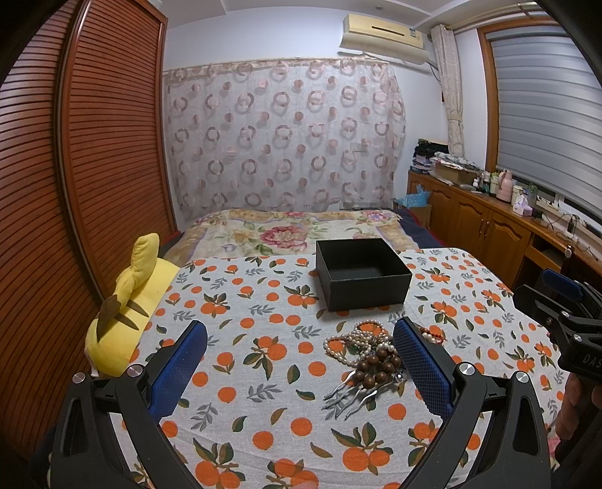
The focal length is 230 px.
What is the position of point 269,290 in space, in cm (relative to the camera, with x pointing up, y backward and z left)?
(-5.8, -38.2, 5.3)

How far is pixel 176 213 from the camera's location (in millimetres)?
2123

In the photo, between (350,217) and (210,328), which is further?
(350,217)

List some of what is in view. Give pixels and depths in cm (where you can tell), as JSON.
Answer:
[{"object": "black box", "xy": [361, 273]}, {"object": "silver hair comb", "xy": [348, 395], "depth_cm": 21.4}, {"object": "slatted wardrobe", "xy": [75, 169]}, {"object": "yellow plush toy", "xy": [128, 309], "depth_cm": 44.0}]

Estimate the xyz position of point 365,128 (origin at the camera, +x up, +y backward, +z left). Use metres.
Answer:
(1.210, -1.907, -0.613)

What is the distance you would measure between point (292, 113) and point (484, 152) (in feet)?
5.906

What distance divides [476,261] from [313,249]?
0.763 metres

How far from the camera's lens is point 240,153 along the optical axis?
6.366ft

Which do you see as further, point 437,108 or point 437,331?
point 437,108

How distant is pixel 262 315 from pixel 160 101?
4.323 feet

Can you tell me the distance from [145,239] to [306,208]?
1.876m

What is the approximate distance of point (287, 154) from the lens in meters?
1.996

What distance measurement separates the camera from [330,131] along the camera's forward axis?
1.919 m

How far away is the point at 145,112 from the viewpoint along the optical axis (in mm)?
796

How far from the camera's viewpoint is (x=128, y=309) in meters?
0.438

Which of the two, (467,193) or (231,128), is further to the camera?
(231,128)

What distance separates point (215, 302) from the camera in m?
0.351

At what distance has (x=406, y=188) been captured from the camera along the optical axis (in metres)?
2.233
